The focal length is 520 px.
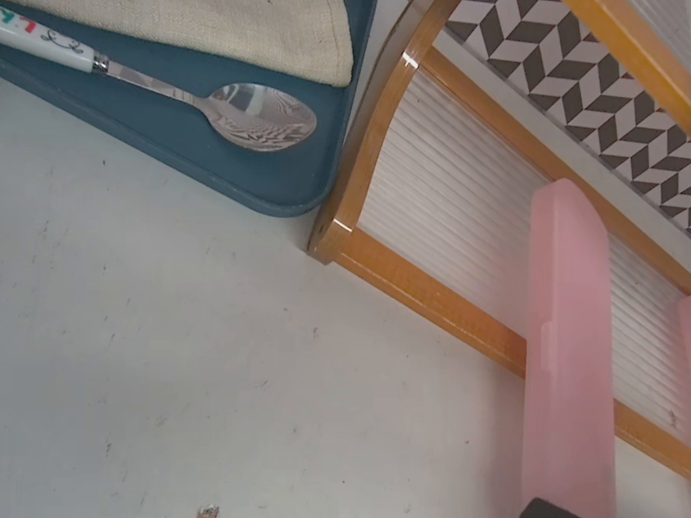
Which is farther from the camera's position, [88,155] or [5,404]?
[88,155]

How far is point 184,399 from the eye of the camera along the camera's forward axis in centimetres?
22.5

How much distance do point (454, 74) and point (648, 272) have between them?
238 mm

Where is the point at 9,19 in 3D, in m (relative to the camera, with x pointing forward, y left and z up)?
(0.241, 0.136, 0.089)

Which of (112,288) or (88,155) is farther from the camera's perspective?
(88,155)

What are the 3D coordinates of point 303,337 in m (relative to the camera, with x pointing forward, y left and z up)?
(0.266, 0.020, -0.040)

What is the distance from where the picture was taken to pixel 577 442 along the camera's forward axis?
0.855 feet

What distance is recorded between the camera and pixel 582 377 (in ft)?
0.93

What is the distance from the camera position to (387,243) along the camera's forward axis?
1.010 ft

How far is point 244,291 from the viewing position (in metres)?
0.26

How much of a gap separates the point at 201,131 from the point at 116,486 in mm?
163

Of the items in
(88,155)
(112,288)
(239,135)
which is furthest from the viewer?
(239,135)

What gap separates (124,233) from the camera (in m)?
0.25

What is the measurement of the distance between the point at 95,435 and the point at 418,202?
21.7 centimetres

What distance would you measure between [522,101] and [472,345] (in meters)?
0.28

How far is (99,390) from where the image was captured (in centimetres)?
21.2

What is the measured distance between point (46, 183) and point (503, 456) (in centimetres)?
26.6

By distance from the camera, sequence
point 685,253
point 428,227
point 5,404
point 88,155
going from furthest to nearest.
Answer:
1. point 685,253
2. point 428,227
3. point 88,155
4. point 5,404

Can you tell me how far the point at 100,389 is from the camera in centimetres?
21.3

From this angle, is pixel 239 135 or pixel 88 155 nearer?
pixel 88 155

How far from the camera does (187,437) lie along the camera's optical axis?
219 millimetres

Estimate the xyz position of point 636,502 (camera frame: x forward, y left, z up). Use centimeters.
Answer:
(33.5, -20.6, -16.1)

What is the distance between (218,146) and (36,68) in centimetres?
7.9
